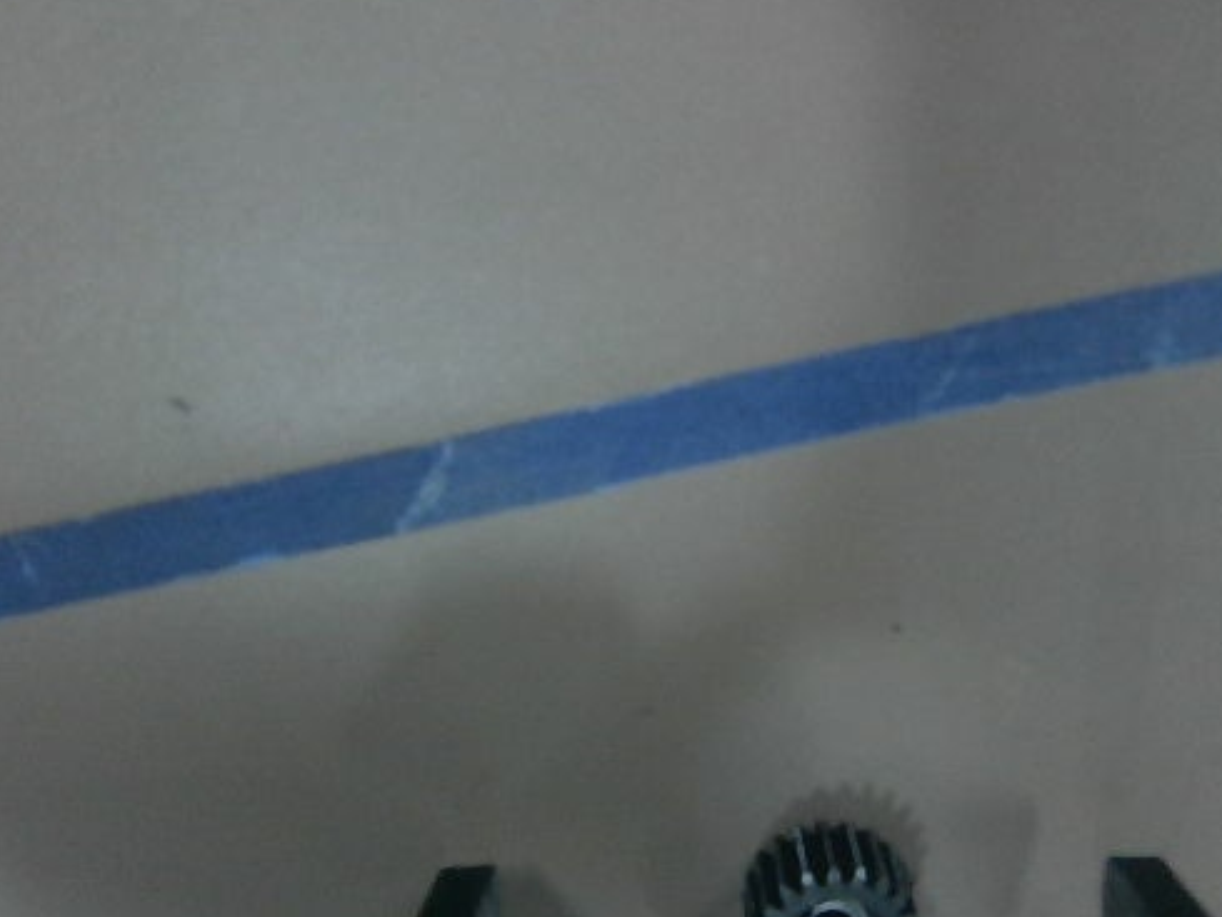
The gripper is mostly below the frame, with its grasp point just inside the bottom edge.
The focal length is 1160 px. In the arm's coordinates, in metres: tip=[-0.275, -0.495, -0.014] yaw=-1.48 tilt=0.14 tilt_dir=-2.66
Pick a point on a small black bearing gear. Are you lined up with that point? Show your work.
Small black bearing gear: pixel (830, 908)
Going straight down, the gripper lands at: (796, 902)
Error right in the picture ≈ 0.004 m
Error up in the picture ≈ 0.007 m
Picture right, in the arm's axes = (cos(yaw), sin(yaw)) = (cos(-1.48), sin(-1.48)) = (0.091, -0.996)
Picture up, in the arm's axes = (-sin(yaw), cos(yaw)) = (0.996, 0.091)
Move = error right * picture right + error up * picture up = 0.004 * (0.091, -0.996) + 0.007 * (0.996, 0.091) = (0.007, -0.003) m
New position = tip + move = (-0.275, -0.495) + (0.007, -0.003) = (-0.268, -0.498) m
Length of the move = sqrt(0.007^2 + (-0.003)^2) = 0.008 m
Lined up (within 0.02 m)? 0.008 < 0.02, so yes
